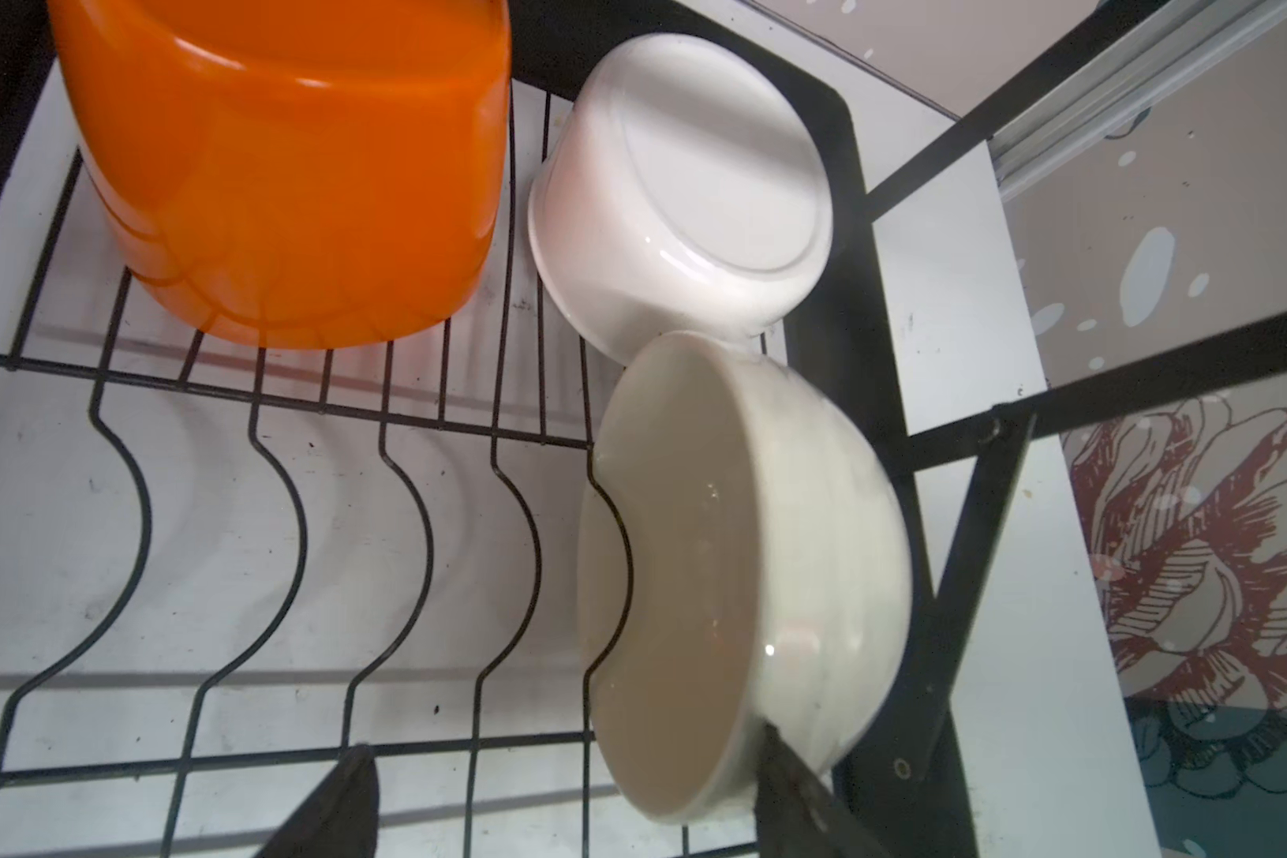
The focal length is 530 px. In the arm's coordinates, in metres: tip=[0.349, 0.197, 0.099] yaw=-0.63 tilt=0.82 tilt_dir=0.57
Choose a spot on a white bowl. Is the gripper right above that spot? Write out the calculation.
White bowl: pixel (679, 192)
Spot straight below the gripper: (463, 707)
Error right in the image ≈ 0.045 m
Error up in the image ≈ 0.147 m
Image right, in the arm's axes = (cos(yaw), sin(yaw)) = (cos(-0.63), sin(-0.63)) = (0.808, -0.589)
Image up, in the arm's axes = (-sin(yaw), cos(yaw)) = (0.589, 0.808)
Move = error right × image right + error up × image up = 0.045 × (0.808, -0.589) + 0.147 × (0.589, 0.808) = (0.123, 0.092) m
Goal = tip + move = (0.349, 0.197) + (0.123, 0.092) = (0.472, 0.289) m
Distance to move = √(0.123² + 0.092²) = 0.154 m
Lined up (within 0.02 m)? 0.154 ≥ 0.02, so no
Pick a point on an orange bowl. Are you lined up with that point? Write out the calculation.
Orange bowl: pixel (296, 129)
Spot straight below the gripper: (463, 707)
Error right in the image ≈ -0.058 m
Error up in the image ≈ 0.116 m
Image right, in the arm's axes = (cos(yaw), sin(yaw)) = (cos(-0.63), sin(-0.63)) = (0.808, -0.589)
Image up, in the arm's axes = (-sin(yaw), cos(yaw)) = (0.589, 0.808)
Move = error right × image right + error up × image up = -0.058 × (0.808, -0.589) + 0.116 × (0.589, 0.808) = (0.021, 0.128) m
Goal = tip + move = (0.349, 0.197) + (0.021, 0.128) = (0.370, 0.325) m
Distance to move = √(0.021² + 0.128²) = 0.130 m
Lined up (within 0.02 m)? 0.130 ≥ 0.02, so no
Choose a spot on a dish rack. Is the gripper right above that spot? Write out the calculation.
Dish rack: pixel (274, 560)
Spot straight below the gripper: (463, 707)
Error right in the image ≈ -0.060 m
Error up in the image ≈ 0.042 m
Image right, in the arm's axes = (cos(yaw), sin(yaw)) = (cos(-0.63), sin(-0.63)) = (0.808, -0.589)
Image up, in the arm's axes = (-sin(yaw), cos(yaw)) = (0.589, 0.808)
Move = error right × image right + error up × image up = -0.060 × (0.808, -0.589) + 0.042 × (0.589, 0.808) = (-0.024, 0.069) m
Goal = tip + move = (0.349, 0.197) + (-0.024, 0.069) = (0.325, 0.266) m
Distance to move = √((-0.024)² + 0.069²) = 0.073 m
Lined up (within 0.02 m)? 0.073 ≥ 0.02, so no
